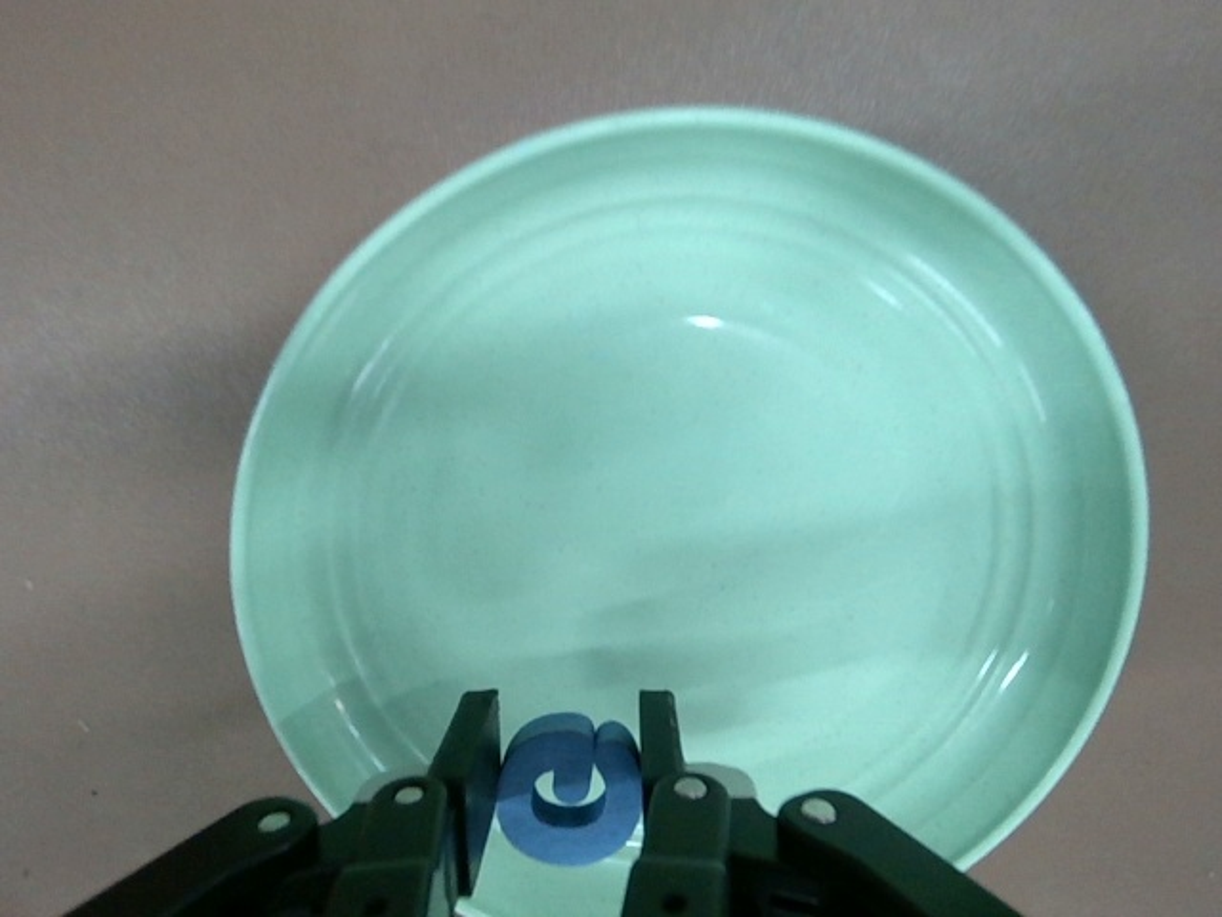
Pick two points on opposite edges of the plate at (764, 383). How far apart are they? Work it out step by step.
Real span ≈ 18.8 cm
Opposite edges: (248, 435), (1145, 514)
Span in the image = sqrt((1145 - 248)^2 + (514 - 435)^2) = 900 px
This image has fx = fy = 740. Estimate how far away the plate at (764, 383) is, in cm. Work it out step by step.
Depth = focal length * real span / span in the image = 740 * 18.8 / 900 = 15.5 cm
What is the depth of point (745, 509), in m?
0.178
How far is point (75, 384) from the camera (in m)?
0.176
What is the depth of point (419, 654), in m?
0.185
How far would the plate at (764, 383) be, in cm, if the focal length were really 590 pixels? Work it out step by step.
Depth = focal length * real span / span in the image = 590 * 18.8 / 900 = 12.3 cm
